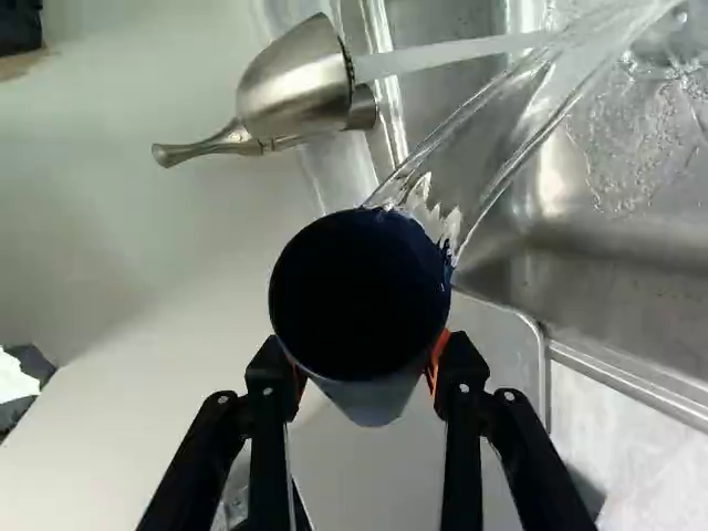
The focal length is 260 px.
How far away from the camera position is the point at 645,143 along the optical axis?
0.310 m

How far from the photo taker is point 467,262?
1.339 feet

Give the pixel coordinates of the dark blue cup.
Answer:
[360, 293]

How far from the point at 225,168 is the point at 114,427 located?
43.2 cm

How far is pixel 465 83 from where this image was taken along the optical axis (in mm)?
364

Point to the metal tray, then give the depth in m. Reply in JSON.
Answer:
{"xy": [503, 349], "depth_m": 0.352}

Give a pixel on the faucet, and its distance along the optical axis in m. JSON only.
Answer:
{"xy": [297, 83], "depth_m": 0.135}

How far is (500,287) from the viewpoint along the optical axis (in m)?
0.345

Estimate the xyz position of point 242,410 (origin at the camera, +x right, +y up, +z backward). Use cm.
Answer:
(-5.6, -6.1, -12.0)

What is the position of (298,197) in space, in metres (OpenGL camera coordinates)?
(-0.117, 0.136, -0.458)

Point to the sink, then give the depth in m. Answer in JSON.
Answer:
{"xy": [620, 266], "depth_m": 0.325}

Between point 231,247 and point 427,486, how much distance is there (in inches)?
17.94

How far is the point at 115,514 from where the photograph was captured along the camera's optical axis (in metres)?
0.423

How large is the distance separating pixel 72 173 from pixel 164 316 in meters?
0.213

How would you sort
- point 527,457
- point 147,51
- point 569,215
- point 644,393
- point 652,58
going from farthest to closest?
point 569,215 → point 147,51 → point 652,58 → point 644,393 → point 527,457

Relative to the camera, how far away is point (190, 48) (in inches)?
13.29

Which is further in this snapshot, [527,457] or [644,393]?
[644,393]

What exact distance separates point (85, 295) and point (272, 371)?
0.401 metres

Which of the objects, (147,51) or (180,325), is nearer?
(147,51)

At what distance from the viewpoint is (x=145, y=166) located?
34.5 centimetres

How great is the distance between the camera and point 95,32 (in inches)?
11.34
